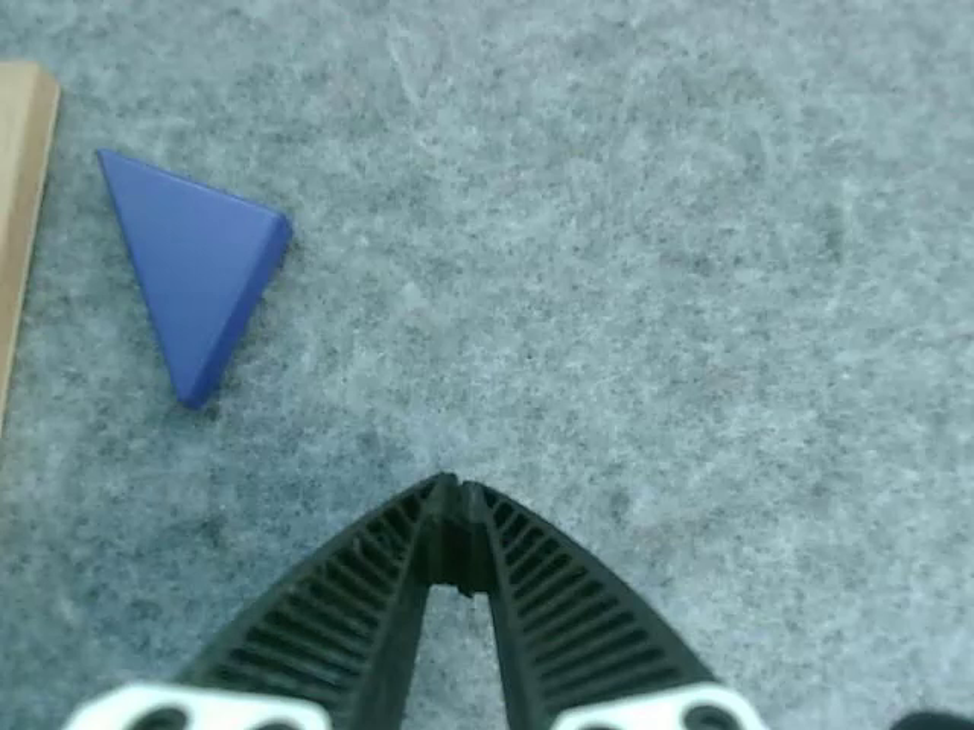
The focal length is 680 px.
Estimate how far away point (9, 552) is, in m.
0.144
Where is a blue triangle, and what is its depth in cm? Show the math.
Location: (204, 247)
Edge pixels: (139, 281), (290, 231)
Size in pixels = √((290 − 139)² + (281 − 231)²) = 159 px
Physical size ≈ 3.3 cm
Depth = focal length × physical size / size in pixels = 680 × 3.3 / 159 = 14.1 cm
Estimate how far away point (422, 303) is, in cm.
15.4
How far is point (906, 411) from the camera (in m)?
0.145
